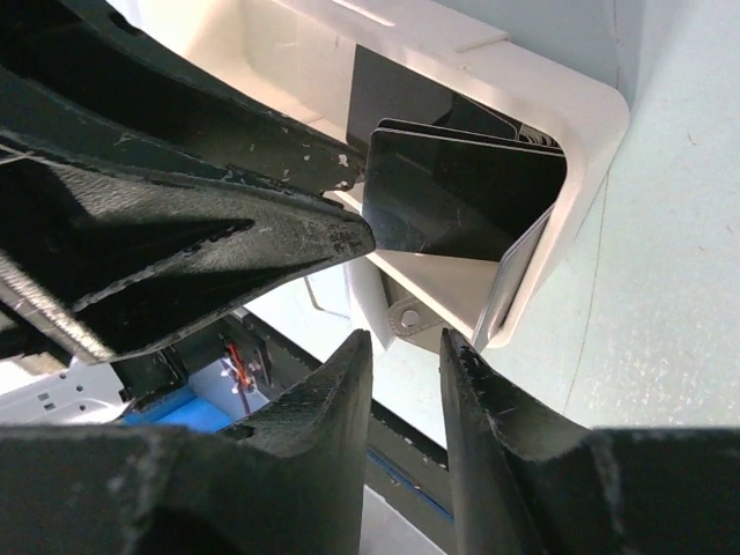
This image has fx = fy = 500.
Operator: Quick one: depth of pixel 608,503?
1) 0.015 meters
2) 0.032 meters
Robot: 2)
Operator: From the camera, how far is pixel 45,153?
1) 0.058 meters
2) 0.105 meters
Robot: 2)
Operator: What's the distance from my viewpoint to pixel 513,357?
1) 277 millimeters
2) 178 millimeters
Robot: 1)
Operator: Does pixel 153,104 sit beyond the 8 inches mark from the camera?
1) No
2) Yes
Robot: 1)
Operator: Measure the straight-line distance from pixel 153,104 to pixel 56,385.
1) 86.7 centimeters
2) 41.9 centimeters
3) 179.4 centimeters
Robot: 2)
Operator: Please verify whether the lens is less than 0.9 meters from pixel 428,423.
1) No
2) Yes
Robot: 2)
